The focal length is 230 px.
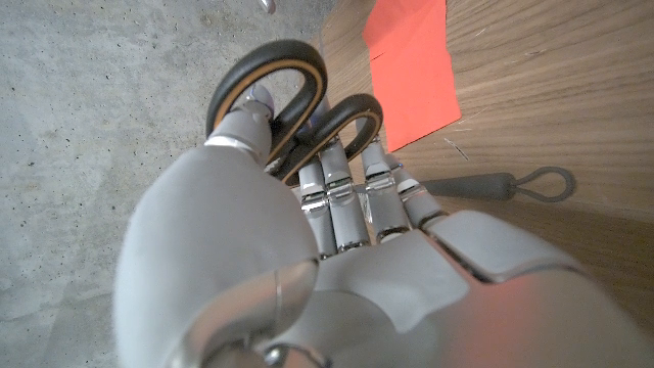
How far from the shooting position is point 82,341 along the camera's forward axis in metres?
0.665

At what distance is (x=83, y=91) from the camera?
0.599m

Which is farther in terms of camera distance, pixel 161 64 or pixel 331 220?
pixel 161 64

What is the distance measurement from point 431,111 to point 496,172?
0.330 ft

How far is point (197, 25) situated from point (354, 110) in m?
0.788

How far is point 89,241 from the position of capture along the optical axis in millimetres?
642

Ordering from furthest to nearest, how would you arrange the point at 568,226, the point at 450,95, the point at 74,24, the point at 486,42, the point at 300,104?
the point at 74,24
the point at 450,95
the point at 486,42
the point at 568,226
the point at 300,104

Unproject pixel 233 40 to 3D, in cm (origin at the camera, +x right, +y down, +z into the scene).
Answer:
(-27.4, -42.5, 70.3)

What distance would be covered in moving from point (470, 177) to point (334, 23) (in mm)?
414

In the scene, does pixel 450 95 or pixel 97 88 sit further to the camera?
pixel 97 88

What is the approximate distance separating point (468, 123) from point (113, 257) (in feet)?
2.982

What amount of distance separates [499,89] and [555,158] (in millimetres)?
73

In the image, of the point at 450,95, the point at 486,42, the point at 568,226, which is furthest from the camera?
the point at 450,95

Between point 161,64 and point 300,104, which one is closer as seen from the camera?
point 300,104

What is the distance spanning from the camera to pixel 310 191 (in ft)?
0.395

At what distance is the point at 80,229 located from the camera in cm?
63.2

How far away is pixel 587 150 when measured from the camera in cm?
16.4

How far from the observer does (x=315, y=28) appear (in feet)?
2.574

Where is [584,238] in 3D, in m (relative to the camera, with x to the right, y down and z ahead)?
(0.199, 0.034, 0.173)

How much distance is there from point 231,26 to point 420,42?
25.37 inches

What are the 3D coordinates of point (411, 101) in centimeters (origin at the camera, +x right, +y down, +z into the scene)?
(12.3, -11.2, 31.3)

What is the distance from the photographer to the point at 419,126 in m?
0.306

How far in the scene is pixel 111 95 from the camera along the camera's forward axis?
0.619 m
